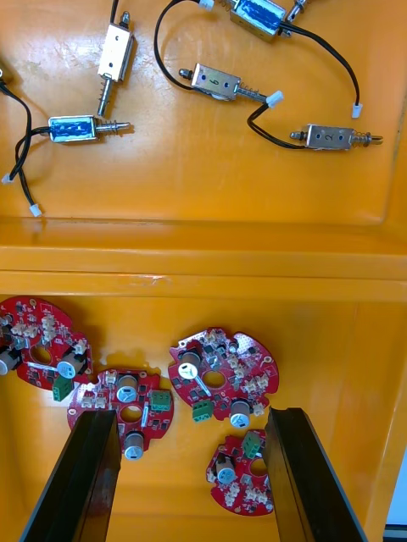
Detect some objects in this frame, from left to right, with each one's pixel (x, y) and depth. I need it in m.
- red circuit board: [34, 323]; 0.260 m
- blue solenoid: [83, 128]; 0.218 m
- red circuit board: [101, 395]; 0.280 m
- small metal solenoid: [119, 43]; 0.202 m
- red circuit board: [249, 494]; 0.308 m
- red circuit board: [250, 372]; 0.269 m

